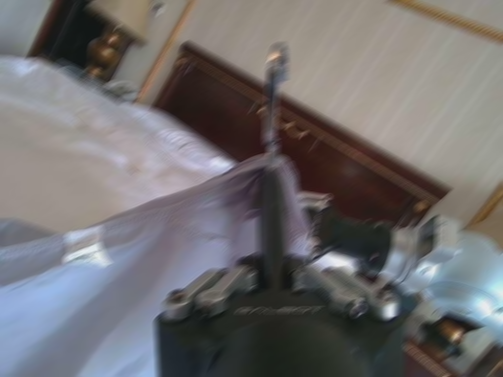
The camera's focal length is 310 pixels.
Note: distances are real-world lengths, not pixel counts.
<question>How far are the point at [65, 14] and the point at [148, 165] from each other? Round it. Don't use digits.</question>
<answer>Three hundred four centimetres.</answer>
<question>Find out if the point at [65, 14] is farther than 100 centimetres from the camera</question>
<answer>Yep.</answer>
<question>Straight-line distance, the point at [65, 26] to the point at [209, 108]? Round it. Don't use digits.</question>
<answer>Two hundred twelve centimetres.</answer>
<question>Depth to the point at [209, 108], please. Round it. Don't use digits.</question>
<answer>Two hundred fifteen centimetres.</answer>
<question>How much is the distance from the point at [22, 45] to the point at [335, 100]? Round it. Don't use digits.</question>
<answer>Three hundred thirteen centimetres.</answer>
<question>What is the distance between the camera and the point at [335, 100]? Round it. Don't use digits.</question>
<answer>One hundred eighty-seven centimetres.</answer>
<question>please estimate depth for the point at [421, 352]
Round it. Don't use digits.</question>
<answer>One hundred eleven centimetres.</answer>
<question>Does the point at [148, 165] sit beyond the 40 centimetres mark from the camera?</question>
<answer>Yep.</answer>
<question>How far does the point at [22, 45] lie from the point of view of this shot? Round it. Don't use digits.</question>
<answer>Three hundred three centimetres.</answer>
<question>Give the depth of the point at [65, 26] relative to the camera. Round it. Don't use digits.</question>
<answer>Three hundred seven centimetres.</answer>
